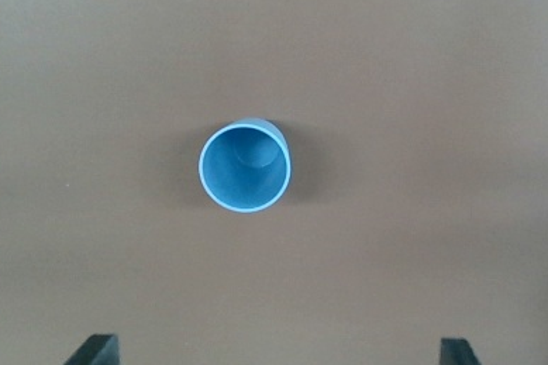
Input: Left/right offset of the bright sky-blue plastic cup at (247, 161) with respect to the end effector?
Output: left 6.2 cm
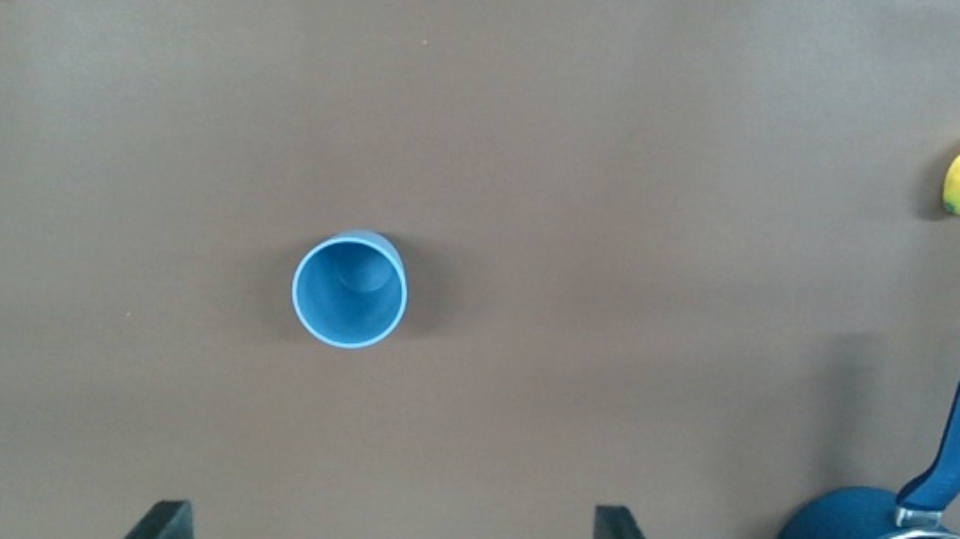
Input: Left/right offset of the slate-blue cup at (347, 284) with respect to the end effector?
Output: left 6.6 cm
